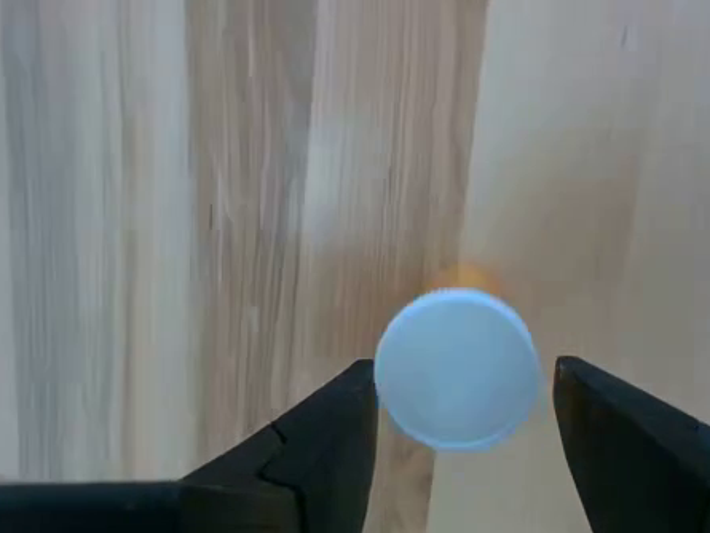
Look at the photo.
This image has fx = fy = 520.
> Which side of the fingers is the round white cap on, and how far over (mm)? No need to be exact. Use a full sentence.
Relative to the jaws, the side-to-side position of the round white cap is 3 mm to the left.
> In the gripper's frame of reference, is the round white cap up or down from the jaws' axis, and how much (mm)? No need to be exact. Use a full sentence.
In the end effector's frame, the round white cap's up/down displacement from the approach line is 12 mm up.
